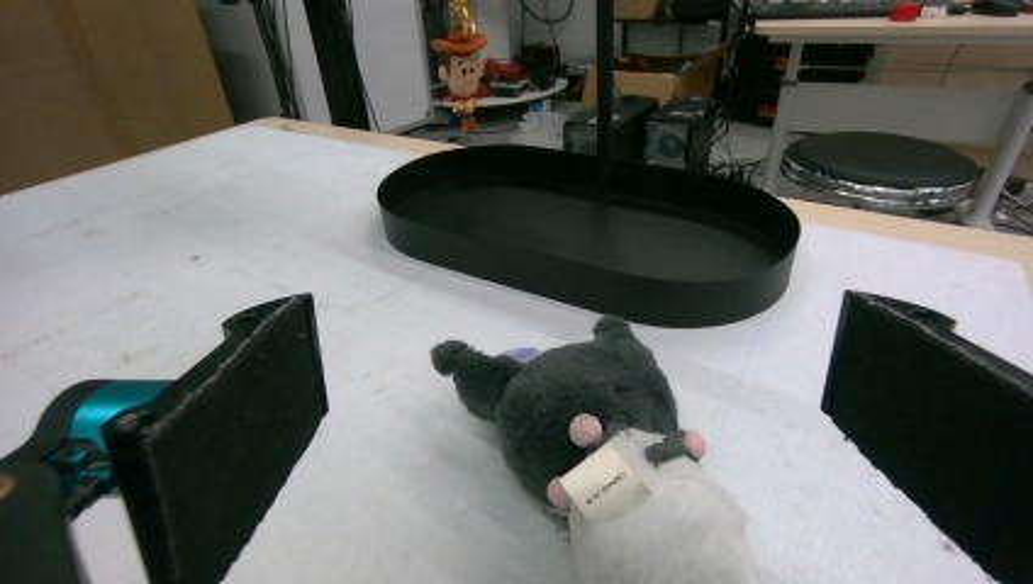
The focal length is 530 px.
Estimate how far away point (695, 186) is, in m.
0.389
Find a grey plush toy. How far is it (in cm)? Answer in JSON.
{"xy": [593, 383], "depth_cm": 17.5}
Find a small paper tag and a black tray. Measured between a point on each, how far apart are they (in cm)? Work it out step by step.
Small paper tag: at (605, 485), depth ~ 13.6 cm
Black tray: at (668, 256), depth ~ 34.6 cm
Gap in the image plane ~ 10.7 cm
Depth gap = 34.6 - 13.6 = 21.0 cm
Straight-line distance = sqrt(gap in the image plane**2 + depth gap**2) = sqrt(10.7**2 + 21.0**2) = 23.6 cm
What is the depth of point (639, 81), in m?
2.519
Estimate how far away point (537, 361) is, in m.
0.193
